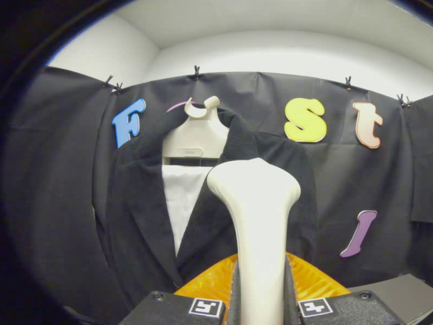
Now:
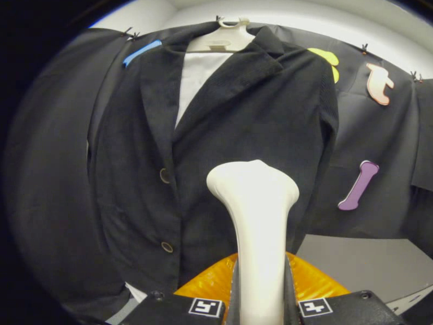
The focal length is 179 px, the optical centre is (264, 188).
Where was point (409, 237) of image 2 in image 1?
[412, 272]
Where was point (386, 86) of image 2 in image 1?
[375, 124]
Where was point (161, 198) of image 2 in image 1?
hidden
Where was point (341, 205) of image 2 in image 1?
[343, 253]
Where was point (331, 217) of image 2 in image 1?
[335, 266]
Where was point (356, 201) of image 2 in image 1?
[358, 246]
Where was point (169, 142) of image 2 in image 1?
[175, 268]
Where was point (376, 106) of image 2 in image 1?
[367, 151]
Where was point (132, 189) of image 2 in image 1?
[153, 291]
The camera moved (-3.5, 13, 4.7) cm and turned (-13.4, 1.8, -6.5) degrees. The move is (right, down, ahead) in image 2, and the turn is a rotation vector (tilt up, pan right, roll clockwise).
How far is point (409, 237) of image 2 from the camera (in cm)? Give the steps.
Same point in image 1: (412, 272)
Lens distortion: too large to triangulate
Estimated depth ≈ 68.4 cm
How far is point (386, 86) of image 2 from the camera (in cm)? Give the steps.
Same point in image 1: (375, 124)
Lens distortion: too large to triangulate
Estimated depth ≈ 56.5 cm
